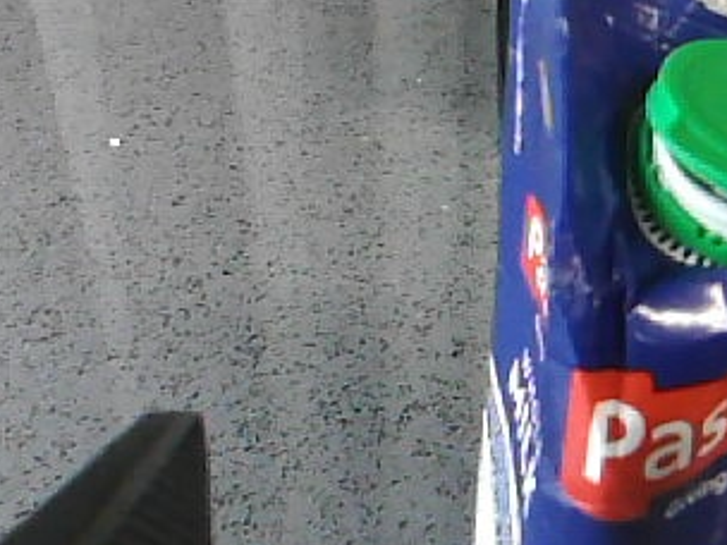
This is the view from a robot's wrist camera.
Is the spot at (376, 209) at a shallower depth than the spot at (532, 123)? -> no
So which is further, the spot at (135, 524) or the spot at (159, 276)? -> the spot at (159, 276)
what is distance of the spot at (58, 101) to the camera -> 0.514 m
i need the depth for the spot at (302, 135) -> 0.485 m
